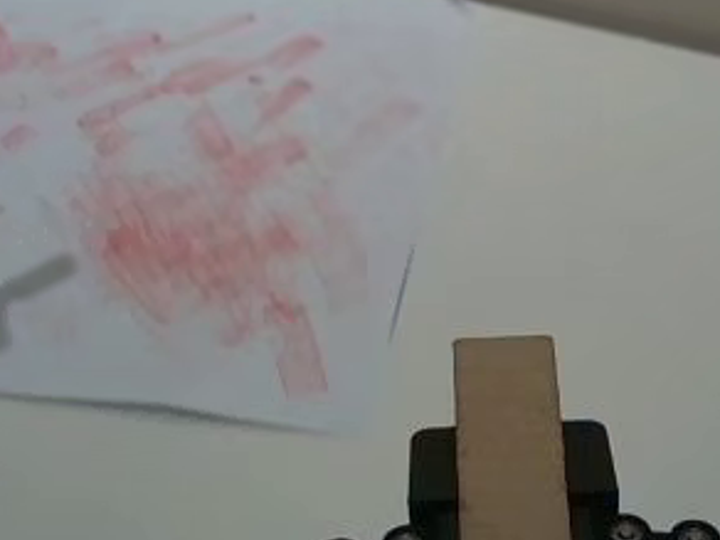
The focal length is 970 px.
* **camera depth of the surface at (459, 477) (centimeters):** 16
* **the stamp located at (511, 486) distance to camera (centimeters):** 16
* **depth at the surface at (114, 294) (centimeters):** 32
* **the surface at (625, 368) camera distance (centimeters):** 28
